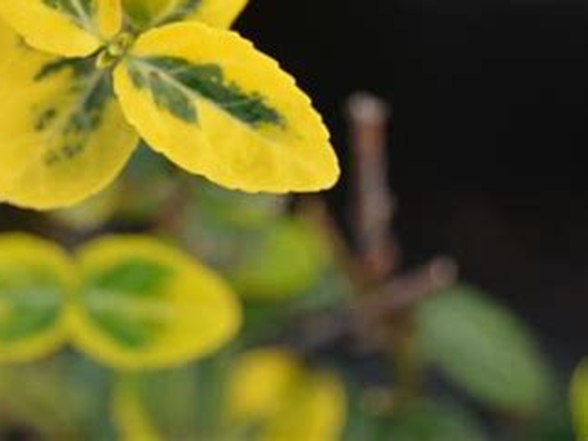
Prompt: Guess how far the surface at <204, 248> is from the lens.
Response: From where the picture was taken, the surface at <204, 248> is about 359 millimeters away.

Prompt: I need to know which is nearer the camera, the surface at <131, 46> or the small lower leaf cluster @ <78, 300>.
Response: Between the surface at <131, 46> and the small lower leaf cluster @ <78, 300>, the one more in the foreground is the surface at <131, 46>.

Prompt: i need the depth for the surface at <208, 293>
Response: By my estimate, the surface at <208, 293> is 314 millimeters from the camera.

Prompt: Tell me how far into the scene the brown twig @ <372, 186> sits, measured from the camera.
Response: By my estimate, the brown twig @ <372, 186> is 361 millimeters from the camera.

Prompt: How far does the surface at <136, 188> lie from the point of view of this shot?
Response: From the lens, the surface at <136, 188> is about 343 millimeters away.

